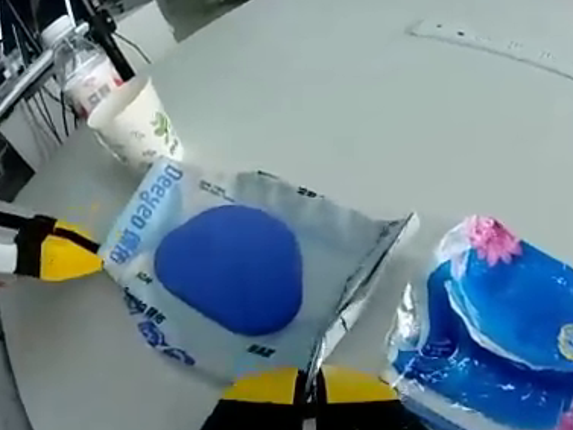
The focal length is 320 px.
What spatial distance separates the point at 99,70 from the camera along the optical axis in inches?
9.50

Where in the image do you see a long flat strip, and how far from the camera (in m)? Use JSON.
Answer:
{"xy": [526, 53], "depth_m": 0.253}

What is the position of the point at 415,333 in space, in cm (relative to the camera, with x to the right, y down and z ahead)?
(5.6, 5.2, 12.5)

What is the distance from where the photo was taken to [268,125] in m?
0.28

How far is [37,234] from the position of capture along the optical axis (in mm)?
174

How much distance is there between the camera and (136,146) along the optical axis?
9.46 inches

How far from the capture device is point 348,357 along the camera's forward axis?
0.14 meters

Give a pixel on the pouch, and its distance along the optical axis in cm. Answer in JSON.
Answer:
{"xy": [233, 268], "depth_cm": 18.5}

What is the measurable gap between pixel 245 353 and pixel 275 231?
0.239 feet

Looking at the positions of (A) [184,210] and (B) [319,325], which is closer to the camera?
(B) [319,325]

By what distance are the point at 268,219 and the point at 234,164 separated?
0.08 m

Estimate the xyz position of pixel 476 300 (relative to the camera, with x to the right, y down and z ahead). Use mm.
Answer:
(90, 40, 130)

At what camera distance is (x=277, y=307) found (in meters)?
0.16

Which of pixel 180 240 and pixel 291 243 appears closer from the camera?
pixel 291 243

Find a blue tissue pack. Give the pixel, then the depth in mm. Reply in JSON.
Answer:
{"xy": [529, 348], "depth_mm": 102}

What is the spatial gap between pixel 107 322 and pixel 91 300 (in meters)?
0.03

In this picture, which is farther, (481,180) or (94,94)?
(94,94)

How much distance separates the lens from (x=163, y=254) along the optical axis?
208 millimetres

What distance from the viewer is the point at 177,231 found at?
21.6 cm

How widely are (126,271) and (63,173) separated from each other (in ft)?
0.92
